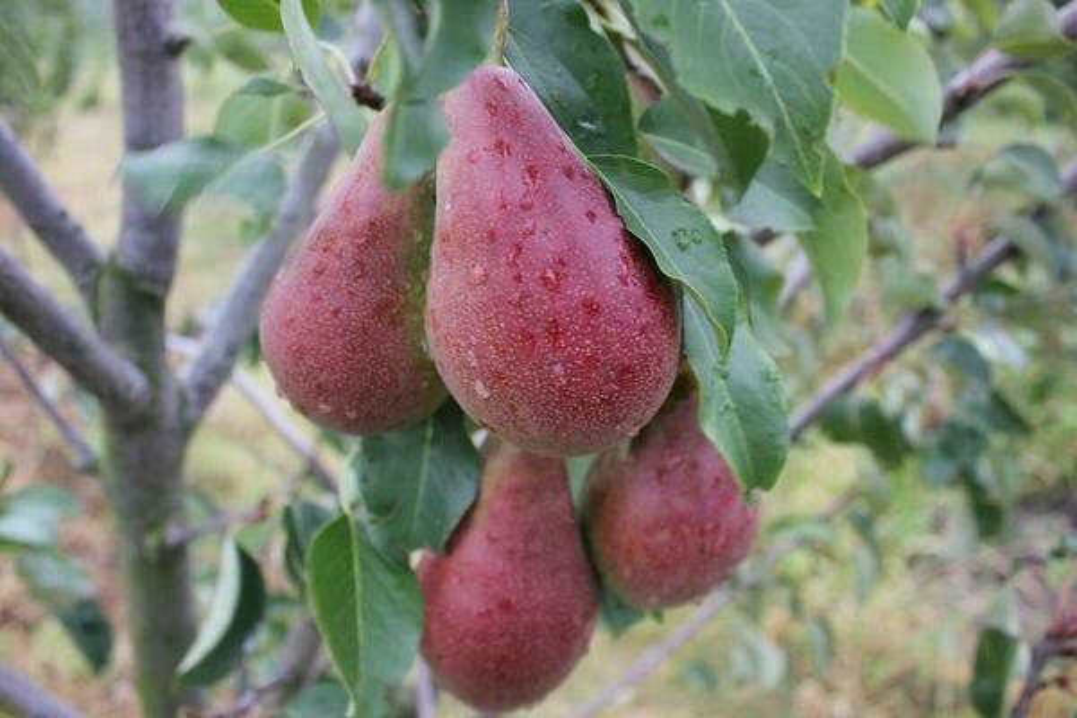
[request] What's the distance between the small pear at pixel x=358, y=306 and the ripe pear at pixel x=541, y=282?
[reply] 2.9in
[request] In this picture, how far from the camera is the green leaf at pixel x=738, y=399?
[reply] 19.0in
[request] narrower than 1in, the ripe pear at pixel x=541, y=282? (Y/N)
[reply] N
